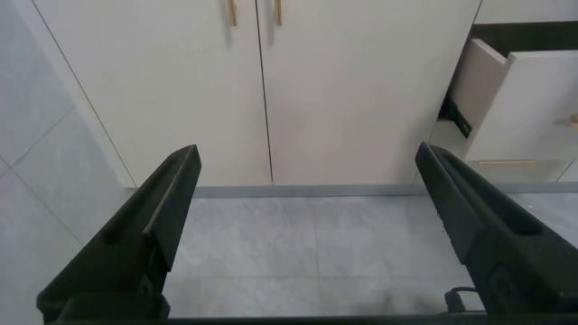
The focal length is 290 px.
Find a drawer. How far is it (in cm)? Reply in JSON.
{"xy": [515, 85], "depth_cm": 52.3}
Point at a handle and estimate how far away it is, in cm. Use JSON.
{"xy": [277, 19], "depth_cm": 54.9}
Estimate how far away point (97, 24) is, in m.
0.565
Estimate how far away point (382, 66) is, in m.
0.637
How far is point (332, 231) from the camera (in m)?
0.908
